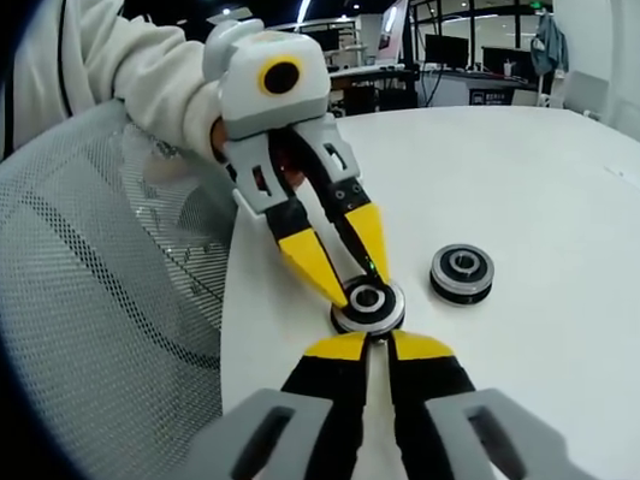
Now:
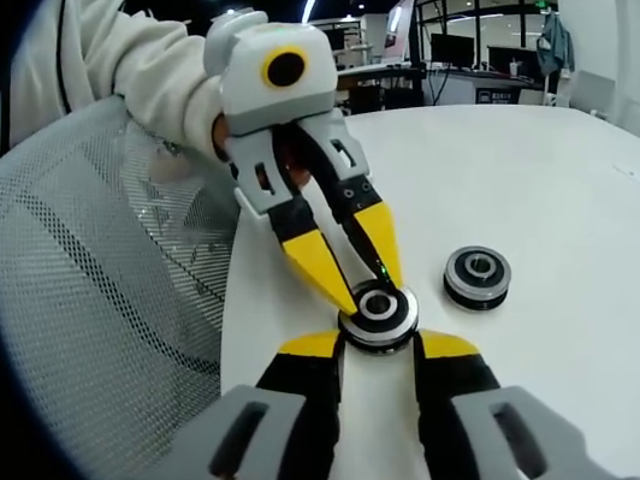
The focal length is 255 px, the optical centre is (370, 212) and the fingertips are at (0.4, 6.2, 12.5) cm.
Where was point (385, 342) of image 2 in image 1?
[373, 332]
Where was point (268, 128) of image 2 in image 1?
[265, 132]
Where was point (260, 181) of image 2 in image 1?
[257, 182]
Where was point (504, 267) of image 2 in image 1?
[488, 264]
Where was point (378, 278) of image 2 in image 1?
[367, 274]
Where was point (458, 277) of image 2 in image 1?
[444, 273]
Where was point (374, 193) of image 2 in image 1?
[364, 194]
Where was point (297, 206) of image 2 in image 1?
[292, 206]
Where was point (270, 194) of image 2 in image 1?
[266, 195]
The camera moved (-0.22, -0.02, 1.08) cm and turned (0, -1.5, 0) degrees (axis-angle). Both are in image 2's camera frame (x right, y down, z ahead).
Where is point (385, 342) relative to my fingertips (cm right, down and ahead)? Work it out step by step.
Match in image 1: (373, 332)
Lens distortion: too large to triangulate
Estimated depth ≈ 11.2 cm
Right of the camera ≈ 0.7 cm
Down from the camera ≈ 6.3 cm
From the fingertips = (right, down, depth) - fingertips = (0.7, 6.3, 11.2) - (0.4, 6.2, 12.5) = (0.3, 0.1, -1.3) cm
Would the fingertips close on that exact spot? yes
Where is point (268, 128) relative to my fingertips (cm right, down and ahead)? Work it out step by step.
Match in image 1: (265, 132)
Lens distortion: too large to triangulate
Estimated depth ≈ 14.7 cm
Right of the camera ≈ -6.5 cm
Down from the camera ≈ -5.4 cm
From the fingertips = (right, down, depth) - fingertips = (-6.5, -5.4, 14.7) - (0.4, 6.2, 12.5) = (-6.9, -11.6, 2.2) cm
Would the fingertips close on that exact spot? no
